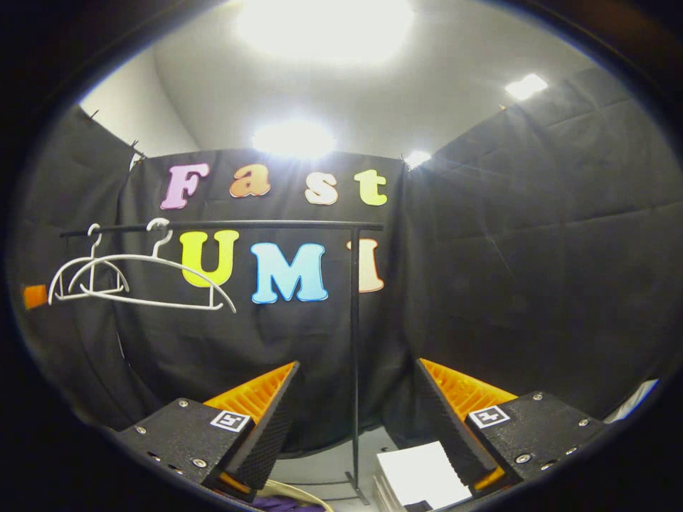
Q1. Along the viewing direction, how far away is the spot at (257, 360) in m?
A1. 0.885 m

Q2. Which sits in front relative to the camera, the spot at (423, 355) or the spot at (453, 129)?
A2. the spot at (423, 355)

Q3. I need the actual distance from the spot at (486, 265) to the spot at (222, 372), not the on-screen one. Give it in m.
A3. 1.252 m

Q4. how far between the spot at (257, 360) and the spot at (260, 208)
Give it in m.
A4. 0.855 m

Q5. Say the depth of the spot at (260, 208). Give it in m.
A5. 1.132 m

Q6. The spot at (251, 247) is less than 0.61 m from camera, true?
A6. no

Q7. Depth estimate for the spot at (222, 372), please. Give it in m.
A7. 0.817 m

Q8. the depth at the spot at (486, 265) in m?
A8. 0.733 m

